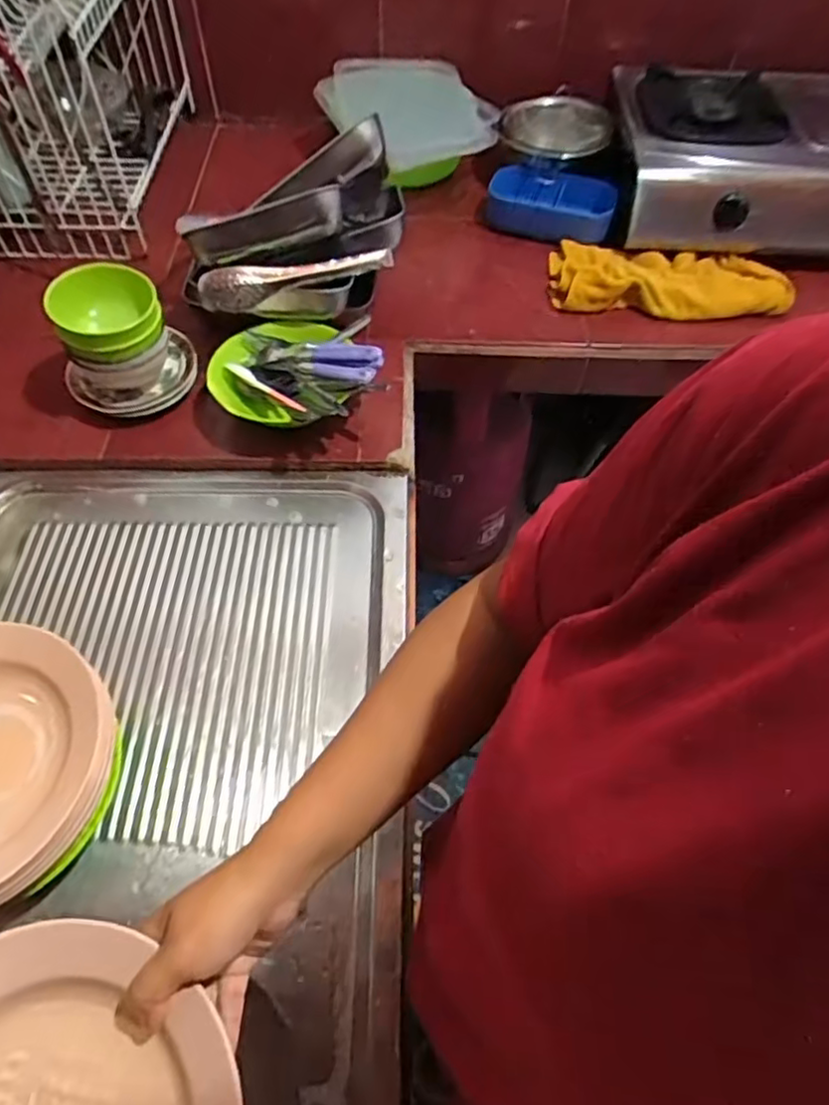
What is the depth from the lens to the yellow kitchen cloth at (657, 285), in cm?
91.1
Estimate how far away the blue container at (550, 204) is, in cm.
97.1
